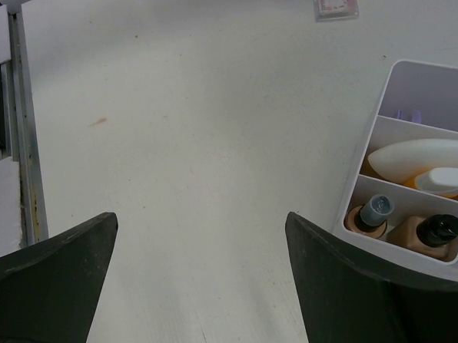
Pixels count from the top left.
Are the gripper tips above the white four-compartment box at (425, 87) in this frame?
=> no
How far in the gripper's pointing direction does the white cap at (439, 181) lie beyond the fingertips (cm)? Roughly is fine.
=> 7cm
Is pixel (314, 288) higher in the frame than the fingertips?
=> no
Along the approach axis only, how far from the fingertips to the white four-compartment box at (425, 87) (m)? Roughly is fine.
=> 0.16m
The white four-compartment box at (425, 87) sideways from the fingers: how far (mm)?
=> 197mm right
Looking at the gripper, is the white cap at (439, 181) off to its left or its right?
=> right
